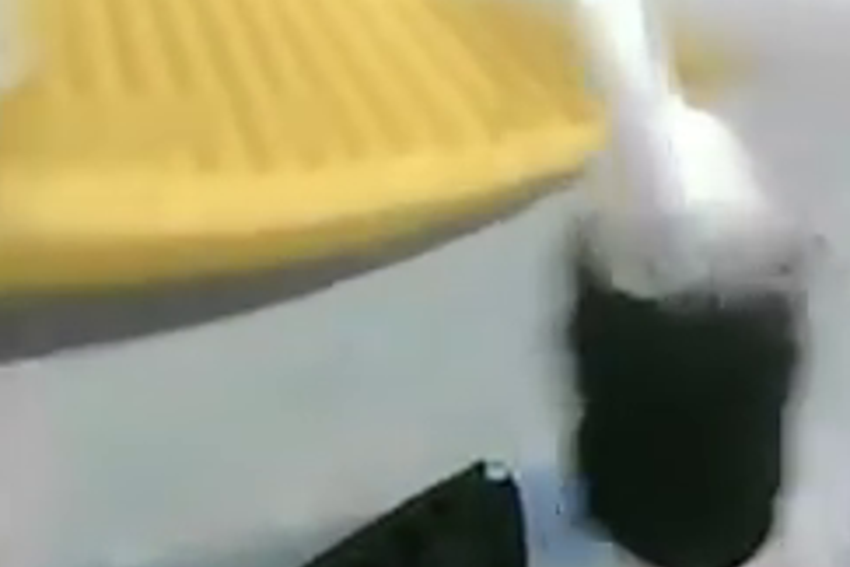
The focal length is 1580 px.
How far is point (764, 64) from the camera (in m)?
0.130
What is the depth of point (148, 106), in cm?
8.8
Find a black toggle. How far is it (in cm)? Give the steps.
Position in the image: (669, 397)
Edge pixels: (583, 406), (785, 432)
Size in the image = √((785 − 583)² + (432 − 406)²) = 204 px
Actual size ≈ 1.6 cm
Distance from the camera = focal length × actual size ÷ size in the image = 1580 × 1.6 ÷ 204 = 12.4 cm
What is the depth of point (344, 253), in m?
0.100
